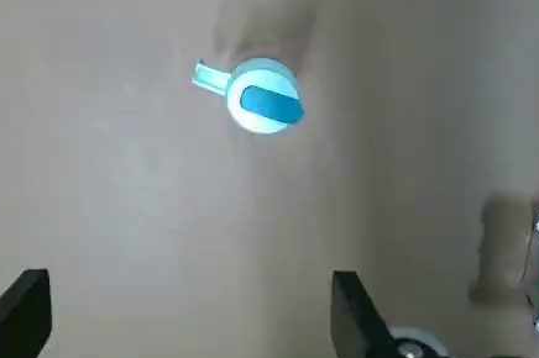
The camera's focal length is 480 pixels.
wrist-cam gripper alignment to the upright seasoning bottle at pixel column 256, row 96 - Right: 34 mm, up: 42 mm.
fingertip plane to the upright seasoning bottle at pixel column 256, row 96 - 249 mm.
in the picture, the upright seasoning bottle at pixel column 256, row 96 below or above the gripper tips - Above.
